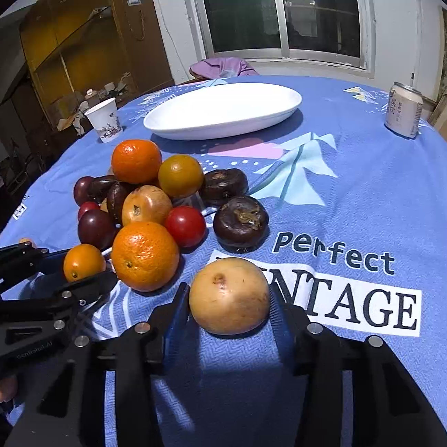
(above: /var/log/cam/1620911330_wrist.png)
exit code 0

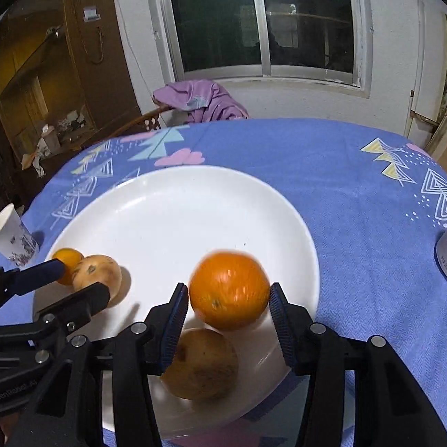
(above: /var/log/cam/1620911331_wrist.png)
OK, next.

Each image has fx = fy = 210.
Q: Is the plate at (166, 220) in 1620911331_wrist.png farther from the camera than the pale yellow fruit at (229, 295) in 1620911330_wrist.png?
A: Yes
